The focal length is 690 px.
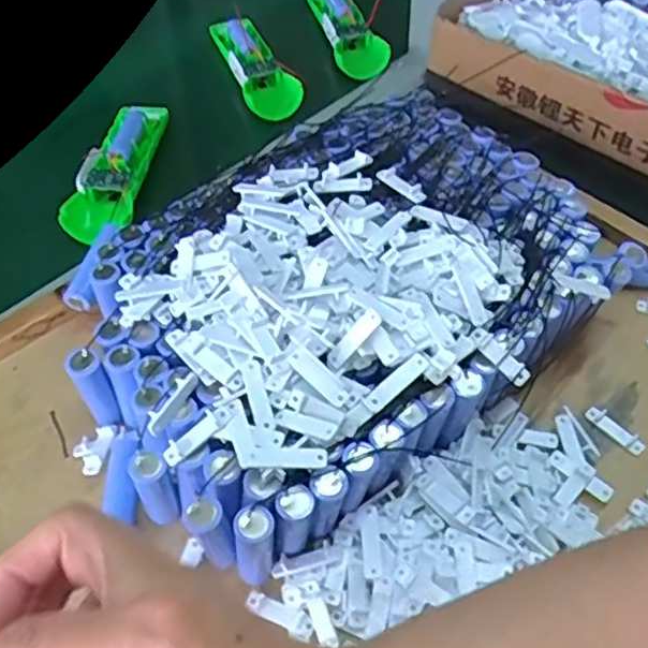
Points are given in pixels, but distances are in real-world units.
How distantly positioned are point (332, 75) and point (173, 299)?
17.61 inches

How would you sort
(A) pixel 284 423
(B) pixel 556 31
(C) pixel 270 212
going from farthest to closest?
(B) pixel 556 31 > (C) pixel 270 212 > (A) pixel 284 423

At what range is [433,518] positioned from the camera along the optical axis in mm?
369

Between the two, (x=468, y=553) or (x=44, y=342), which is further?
(x=44, y=342)

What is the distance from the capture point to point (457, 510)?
1.186 feet

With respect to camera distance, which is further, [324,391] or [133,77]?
[133,77]

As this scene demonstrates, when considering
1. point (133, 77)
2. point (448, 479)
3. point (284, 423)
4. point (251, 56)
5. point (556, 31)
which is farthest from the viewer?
point (133, 77)

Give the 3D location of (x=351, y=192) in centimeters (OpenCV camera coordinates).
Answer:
(1.8, -8.5, 44.2)

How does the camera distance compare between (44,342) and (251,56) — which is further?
(251,56)

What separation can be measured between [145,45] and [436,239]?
80.8cm

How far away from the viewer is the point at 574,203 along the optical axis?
0.449 metres

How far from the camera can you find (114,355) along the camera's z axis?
37.4 centimetres

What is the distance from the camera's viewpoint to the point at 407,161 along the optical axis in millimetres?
483

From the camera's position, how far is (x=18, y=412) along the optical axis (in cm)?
42.7

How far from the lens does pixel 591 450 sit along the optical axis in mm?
399

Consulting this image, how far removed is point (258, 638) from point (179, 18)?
0.955 m

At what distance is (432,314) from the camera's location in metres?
0.362

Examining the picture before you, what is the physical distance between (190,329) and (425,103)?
0.274 meters

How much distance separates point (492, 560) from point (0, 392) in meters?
0.314

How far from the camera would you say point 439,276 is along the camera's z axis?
386 millimetres

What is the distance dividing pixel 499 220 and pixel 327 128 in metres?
0.151

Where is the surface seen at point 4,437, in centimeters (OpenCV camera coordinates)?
(-19.4, 6.9, 41.7)

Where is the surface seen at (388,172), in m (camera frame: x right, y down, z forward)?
(0.043, -0.101, 0.456)
